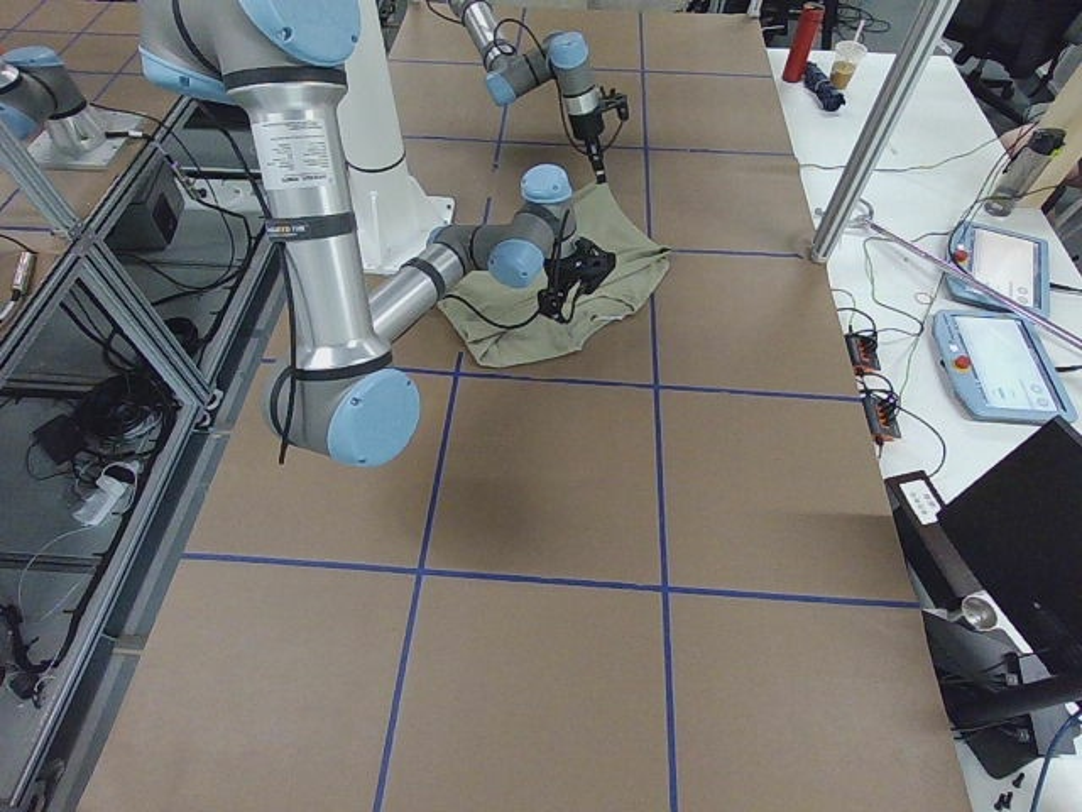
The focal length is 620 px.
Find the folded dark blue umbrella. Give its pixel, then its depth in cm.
(815, 80), 203.2 cm
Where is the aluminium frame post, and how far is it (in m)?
(928, 27), 1.015 m
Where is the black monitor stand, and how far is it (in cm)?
(989, 692), 97.3 cm
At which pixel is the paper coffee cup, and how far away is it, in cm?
(849, 54), 201.0 cm
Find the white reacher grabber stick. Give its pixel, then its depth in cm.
(952, 271), 152.8 cm
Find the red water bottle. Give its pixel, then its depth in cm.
(803, 43), 197.4 cm
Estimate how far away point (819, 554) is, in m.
1.039
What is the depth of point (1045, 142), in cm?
154.1
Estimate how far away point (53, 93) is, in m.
1.562
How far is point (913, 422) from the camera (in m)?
1.306
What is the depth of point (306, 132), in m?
0.610
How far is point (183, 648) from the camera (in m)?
0.953
